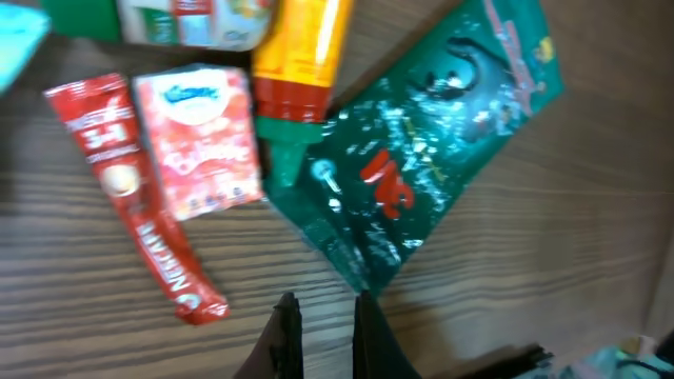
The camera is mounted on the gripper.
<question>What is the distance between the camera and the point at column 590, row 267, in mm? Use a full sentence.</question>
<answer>In this image, the depth of the point at column 590, row 267 is roughly 500 mm.</answer>
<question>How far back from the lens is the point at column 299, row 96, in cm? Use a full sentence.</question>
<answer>The point at column 299, row 96 lies at roughly 18.5 cm from the camera.</answer>
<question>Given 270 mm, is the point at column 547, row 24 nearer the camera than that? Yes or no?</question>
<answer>no</answer>
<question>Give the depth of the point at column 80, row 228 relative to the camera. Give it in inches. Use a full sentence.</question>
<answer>In camera coordinates, the point at column 80, row 228 has a depth of 7.2 in.</answer>
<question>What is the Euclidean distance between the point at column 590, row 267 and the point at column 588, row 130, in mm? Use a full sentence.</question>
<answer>The vector from the point at column 590, row 267 to the point at column 588, row 130 has a length of 217 mm.</answer>
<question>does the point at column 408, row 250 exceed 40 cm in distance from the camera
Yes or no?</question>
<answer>no</answer>
